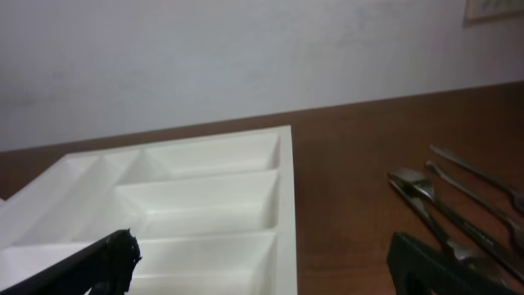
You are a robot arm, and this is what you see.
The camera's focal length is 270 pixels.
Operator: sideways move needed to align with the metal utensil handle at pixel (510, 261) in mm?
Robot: 224 to the right
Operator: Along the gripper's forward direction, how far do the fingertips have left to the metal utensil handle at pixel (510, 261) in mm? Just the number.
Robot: 103
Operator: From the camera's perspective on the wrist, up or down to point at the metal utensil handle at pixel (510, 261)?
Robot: down
